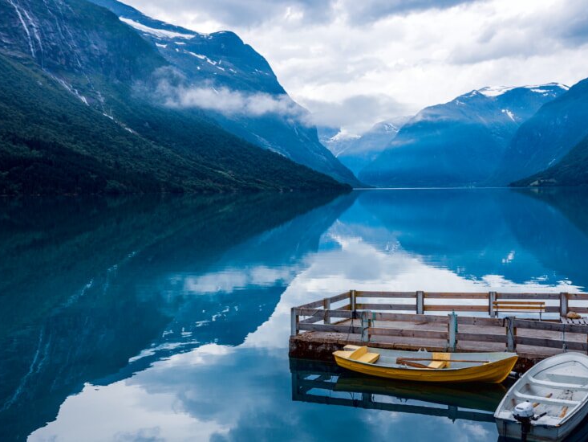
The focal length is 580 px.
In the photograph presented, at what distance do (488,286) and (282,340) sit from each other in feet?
43.7

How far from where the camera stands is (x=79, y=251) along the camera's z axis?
148ft

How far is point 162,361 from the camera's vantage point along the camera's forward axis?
1835 cm

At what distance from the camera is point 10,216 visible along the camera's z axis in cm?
7800

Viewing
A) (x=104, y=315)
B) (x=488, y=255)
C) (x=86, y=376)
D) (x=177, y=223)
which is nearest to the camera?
(x=86, y=376)

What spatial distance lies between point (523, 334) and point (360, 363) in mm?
5955

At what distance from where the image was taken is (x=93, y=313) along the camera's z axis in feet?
82.1

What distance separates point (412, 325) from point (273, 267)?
18.6 metres

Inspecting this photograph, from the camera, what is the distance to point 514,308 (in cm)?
1937

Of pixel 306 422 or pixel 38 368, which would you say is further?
pixel 38 368

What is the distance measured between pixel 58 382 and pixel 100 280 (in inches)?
656

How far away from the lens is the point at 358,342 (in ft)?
56.2

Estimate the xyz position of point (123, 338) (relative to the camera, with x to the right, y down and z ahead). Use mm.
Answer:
(-6055, 4179, 21019)

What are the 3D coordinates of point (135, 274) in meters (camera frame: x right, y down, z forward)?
(-9.29, 3.13, 34.64)

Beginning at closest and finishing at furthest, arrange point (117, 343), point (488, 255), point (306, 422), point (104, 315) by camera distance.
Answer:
point (306, 422)
point (117, 343)
point (104, 315)
point (488, 255)

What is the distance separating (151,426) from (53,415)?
2.54 m

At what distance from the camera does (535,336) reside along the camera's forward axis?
17313mm

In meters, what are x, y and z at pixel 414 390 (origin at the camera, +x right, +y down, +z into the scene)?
(3.14, 4.40, 14.97)

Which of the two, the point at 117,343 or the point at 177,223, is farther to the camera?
the point at 177,223

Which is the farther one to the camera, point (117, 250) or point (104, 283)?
point (117, 250)

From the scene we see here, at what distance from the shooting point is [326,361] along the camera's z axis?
17.6 meters

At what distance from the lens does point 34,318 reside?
24000 millimetres

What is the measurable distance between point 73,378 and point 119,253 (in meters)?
27.6
